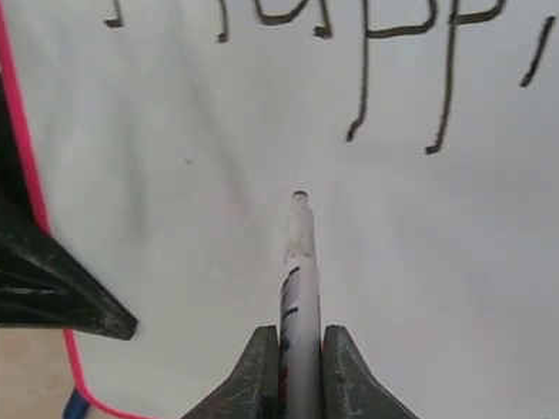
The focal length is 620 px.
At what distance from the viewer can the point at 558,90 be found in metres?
0.186

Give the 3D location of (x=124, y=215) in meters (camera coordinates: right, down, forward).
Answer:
(-0.062, 0.003, 0.257)

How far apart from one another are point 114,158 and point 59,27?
50 millimetres

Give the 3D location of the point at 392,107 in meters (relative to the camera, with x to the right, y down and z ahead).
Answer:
(0.037, -0.033, 0.203)

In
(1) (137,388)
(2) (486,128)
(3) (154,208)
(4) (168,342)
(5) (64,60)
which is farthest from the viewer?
(1) (137,388)

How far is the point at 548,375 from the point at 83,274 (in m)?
0.206

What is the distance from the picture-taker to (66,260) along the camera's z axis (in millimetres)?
272

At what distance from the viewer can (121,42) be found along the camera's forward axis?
0.213 metres

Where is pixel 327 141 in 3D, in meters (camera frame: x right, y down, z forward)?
(0.017, -0.023, 0.215)

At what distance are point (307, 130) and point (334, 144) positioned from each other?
0.011 meters

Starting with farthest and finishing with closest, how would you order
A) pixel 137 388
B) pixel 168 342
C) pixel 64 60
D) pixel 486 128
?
pixel 137 388, pixel 168 342, pixel 64 60, pixel 486 128

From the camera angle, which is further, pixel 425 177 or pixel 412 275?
pixel 412 275

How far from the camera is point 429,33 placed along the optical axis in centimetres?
18.6

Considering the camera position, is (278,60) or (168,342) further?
(168,342)

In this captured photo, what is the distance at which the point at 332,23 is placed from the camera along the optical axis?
0.192 m

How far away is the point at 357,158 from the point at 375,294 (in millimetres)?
62

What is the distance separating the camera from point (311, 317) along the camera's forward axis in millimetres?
137

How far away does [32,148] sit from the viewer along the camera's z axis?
9.75 inches

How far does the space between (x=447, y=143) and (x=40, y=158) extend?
0.511 feet

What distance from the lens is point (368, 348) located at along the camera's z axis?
0.873 ft

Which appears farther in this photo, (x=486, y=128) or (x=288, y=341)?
(x=486, y=128)

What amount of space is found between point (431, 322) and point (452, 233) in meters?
0.046

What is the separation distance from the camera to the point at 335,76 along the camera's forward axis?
20.1cm
